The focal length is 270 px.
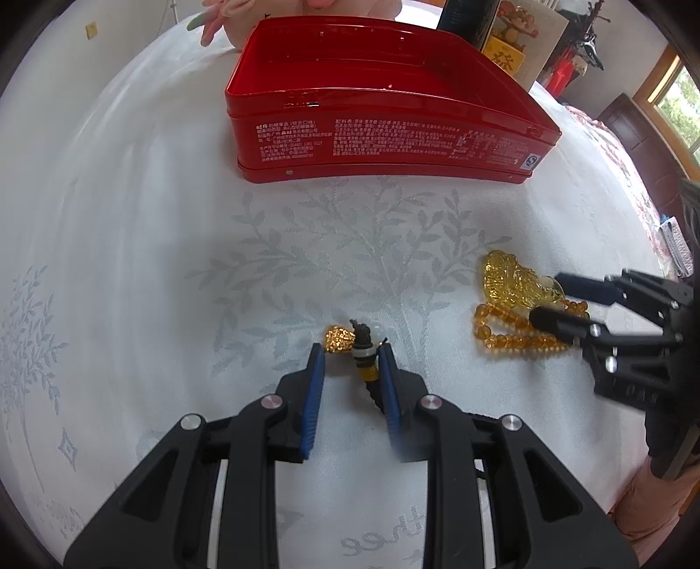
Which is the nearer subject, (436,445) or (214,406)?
(436,445)

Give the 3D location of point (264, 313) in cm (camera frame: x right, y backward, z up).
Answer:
(-4.5, -13.3, -1.3)

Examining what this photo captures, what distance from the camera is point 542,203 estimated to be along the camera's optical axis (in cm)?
19.6

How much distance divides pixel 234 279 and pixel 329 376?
72 millimetres

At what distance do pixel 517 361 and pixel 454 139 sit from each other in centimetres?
14.8

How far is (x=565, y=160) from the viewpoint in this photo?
0.24 meters

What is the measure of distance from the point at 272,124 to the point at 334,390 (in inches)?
5.58

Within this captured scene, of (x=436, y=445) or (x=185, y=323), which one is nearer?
(x=436, y=445)

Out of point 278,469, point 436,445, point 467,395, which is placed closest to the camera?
point 436,445

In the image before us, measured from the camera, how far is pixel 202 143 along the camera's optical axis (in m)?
0.17

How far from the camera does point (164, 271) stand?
0.13 metres

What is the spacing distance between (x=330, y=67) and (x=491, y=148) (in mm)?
219

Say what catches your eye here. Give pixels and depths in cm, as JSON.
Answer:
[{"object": "small charm", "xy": [365, 350], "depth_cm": 11.5}, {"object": "gold bead", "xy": [339, 339], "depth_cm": 12.7}, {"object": "white leaf-patterned cloth", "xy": [131, 262], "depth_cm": 13.3}, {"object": "red tin", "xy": [376, 127], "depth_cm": 13.6}]

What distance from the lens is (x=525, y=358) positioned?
0.14 metres

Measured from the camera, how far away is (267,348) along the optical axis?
0.13 meters

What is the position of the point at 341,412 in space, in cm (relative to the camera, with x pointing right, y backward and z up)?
(-0.5, -12.1, -6.0)

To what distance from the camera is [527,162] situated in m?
0.17

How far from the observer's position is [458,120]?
134mm
